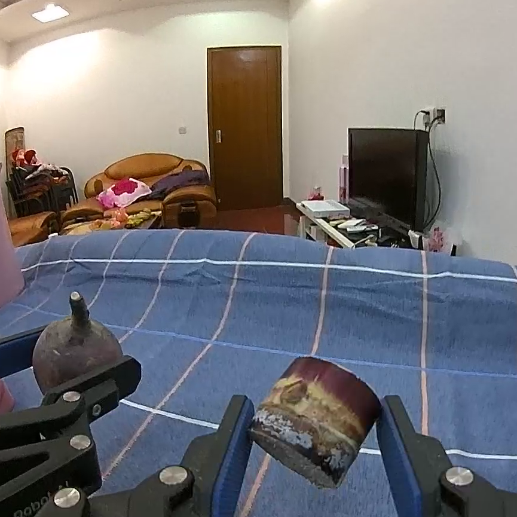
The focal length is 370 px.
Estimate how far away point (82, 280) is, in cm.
39.8
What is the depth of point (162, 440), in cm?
20.8
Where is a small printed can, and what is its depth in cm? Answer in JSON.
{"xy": [316, 415], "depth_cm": 9.8}
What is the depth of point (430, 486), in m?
0.07
